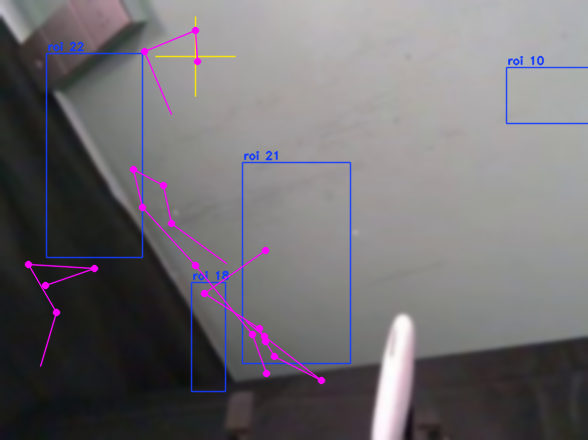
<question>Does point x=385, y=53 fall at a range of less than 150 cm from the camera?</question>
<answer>yes</answer>
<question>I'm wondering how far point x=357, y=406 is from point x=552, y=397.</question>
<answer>Just about 16.1 cm.</answer>
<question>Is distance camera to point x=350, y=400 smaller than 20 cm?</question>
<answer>no</answer>
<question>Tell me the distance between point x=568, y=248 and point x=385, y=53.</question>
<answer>It comes to 36.0 cm.</answer>
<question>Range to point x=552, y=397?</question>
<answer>It's about 35.0 cm away.</answer>
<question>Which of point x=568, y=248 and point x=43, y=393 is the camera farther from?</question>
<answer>Point x=43, y=393 is farther.</answer>
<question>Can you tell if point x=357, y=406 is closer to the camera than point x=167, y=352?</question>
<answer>yes</answer>
